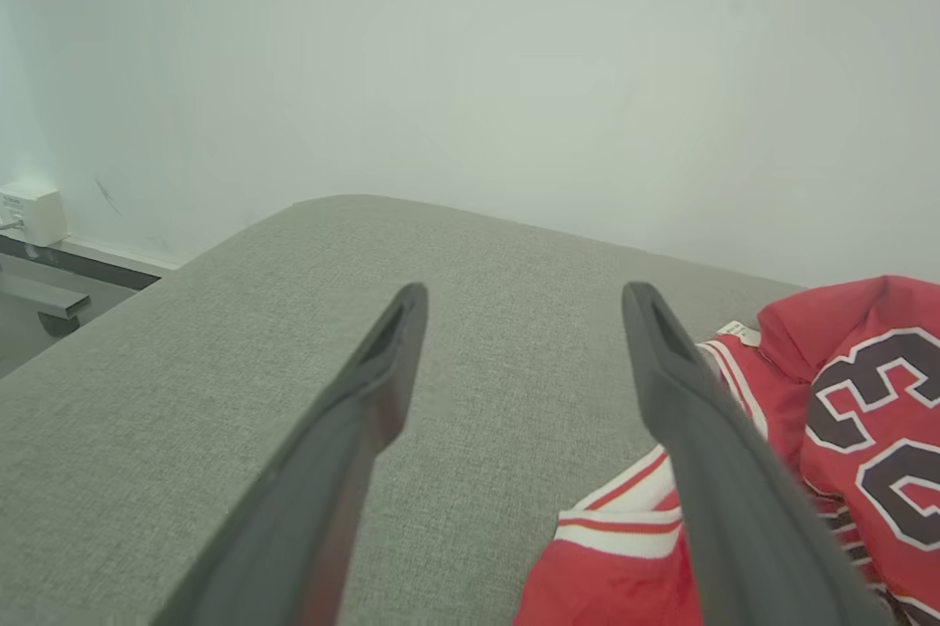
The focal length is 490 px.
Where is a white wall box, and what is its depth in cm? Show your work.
Pixel: (29, 212)
Endpoints: (23, 179), (42, 247)
Apparent size = √((42 - 23)² + (247 - 179)²) = 71 px
Real size ≈ 12.1 cm
Depth = focal length × real size / apparent size = 490 × 12.1 / 71 = 83.5 cm
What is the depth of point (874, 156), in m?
0.561
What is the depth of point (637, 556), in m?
0.185
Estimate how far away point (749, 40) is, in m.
0.532
